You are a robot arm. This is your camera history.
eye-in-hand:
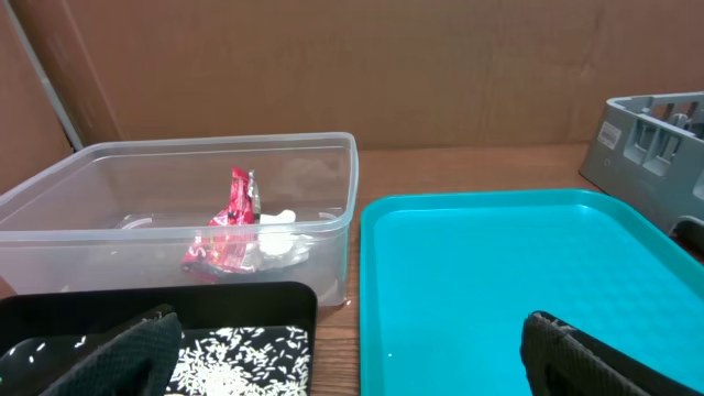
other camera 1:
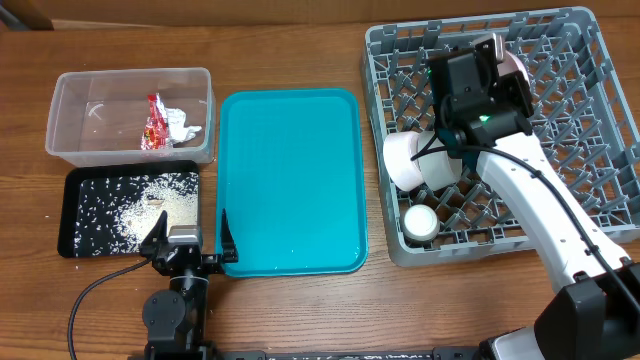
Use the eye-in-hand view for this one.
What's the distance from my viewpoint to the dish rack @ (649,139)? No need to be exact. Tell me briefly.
Approximately 39 centimetres.
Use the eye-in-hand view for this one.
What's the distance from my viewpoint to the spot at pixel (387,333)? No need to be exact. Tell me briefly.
Maybe 29 centimetres.
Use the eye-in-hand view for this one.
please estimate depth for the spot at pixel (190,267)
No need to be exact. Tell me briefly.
28 centimetres.
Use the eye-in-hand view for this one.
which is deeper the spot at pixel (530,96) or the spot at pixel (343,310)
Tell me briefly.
The spot at pixel (530,96) is deeper.
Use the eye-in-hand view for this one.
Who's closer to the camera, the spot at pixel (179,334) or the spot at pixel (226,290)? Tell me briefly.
The spot at pixel (179,334), by the look of it.
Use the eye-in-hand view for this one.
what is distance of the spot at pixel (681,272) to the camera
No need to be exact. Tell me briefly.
About 32 centimetres.
